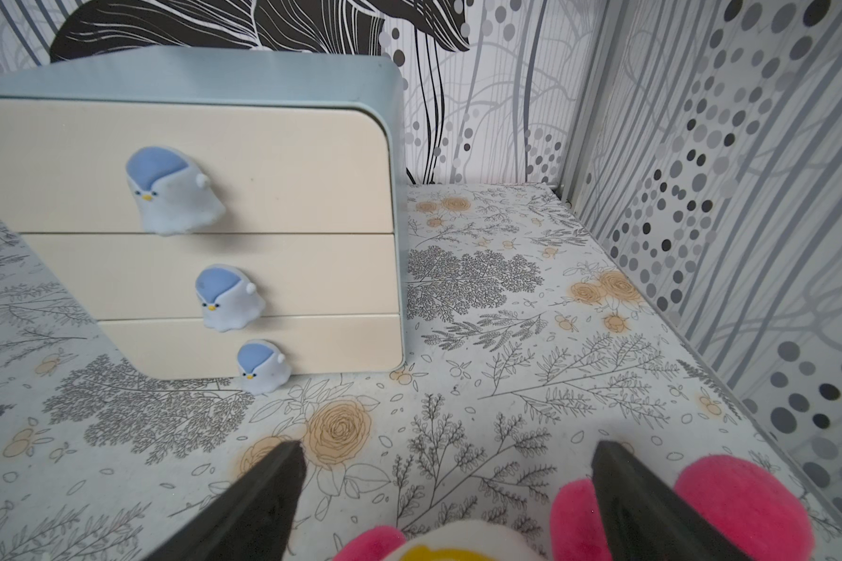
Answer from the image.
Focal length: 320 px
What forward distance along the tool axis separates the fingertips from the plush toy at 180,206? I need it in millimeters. 61 millimeters
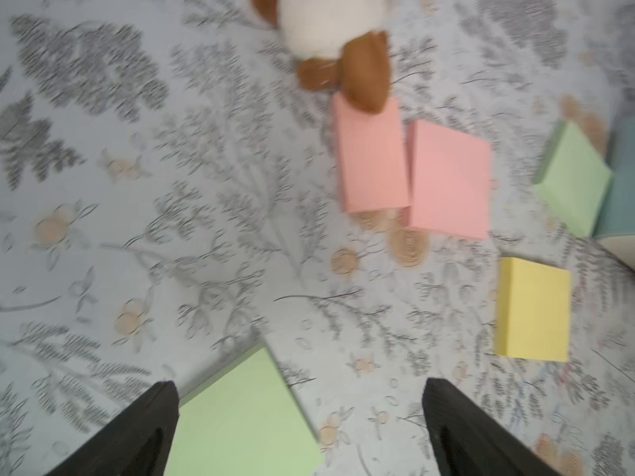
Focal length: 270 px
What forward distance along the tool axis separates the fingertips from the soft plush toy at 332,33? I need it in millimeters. 133 millimeters
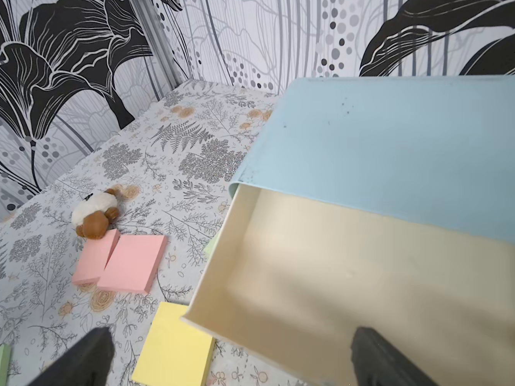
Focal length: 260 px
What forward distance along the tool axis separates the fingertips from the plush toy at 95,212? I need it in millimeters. 295 millimeters
